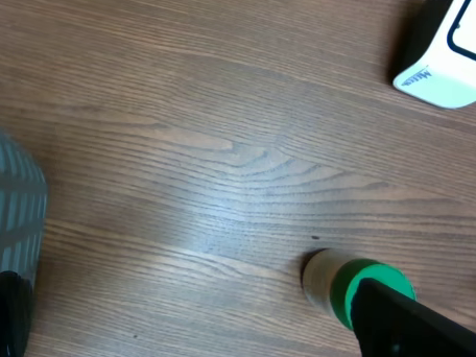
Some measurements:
<question>if the hand moves 15 centimeters straight ahead, does it still fall short of the grey slotted basket at (5, 220)</question>
<answer>Nope</answer>
<question>Does reaching the grey slotted basket at (5, 220) mean moving the hand left or right?</question>
<answer>Left</answer>
